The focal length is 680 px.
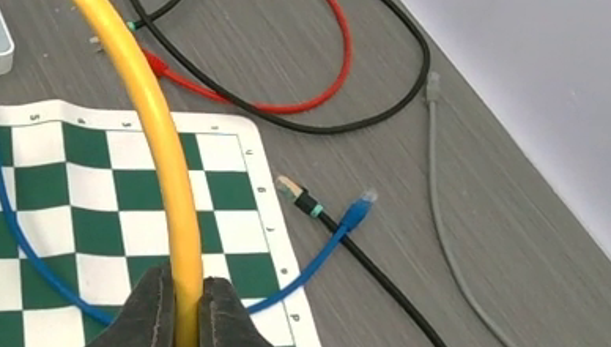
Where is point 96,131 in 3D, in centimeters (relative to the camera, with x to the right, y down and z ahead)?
(-16.2, -3.3, 51.4)

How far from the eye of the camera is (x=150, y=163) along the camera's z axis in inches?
20.37

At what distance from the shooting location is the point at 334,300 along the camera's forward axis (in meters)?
0.516

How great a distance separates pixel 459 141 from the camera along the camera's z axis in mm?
689

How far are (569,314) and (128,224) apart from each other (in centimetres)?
38.3

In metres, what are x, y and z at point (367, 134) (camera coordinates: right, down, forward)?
(0.054, -0.034, 0.641)

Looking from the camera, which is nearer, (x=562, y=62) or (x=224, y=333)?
(x=224, y=333)

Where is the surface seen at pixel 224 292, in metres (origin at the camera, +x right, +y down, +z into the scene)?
(-0.016, 0.023, 0.127)

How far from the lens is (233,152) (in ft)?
1.832

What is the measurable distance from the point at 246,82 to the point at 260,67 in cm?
2.8

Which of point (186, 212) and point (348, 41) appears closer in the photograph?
point (186, 212)

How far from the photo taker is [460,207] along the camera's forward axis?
63.4cm

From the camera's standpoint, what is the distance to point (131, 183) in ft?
1.636

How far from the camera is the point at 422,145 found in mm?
663

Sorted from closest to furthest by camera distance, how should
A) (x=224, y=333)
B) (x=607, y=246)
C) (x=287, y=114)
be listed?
(x=224, y=333), (x=287, y=114), (x=607, y=246)

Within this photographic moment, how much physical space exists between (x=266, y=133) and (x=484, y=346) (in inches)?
9.62

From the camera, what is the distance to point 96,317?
420 millimetres

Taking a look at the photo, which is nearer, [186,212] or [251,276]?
[186,212]

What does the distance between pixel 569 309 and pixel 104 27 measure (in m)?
0.570

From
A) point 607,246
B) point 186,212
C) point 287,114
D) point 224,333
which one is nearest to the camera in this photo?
point 224,333

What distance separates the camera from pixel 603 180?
2.263ft

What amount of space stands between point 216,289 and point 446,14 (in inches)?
27.38

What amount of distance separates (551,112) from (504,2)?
0.120 meters
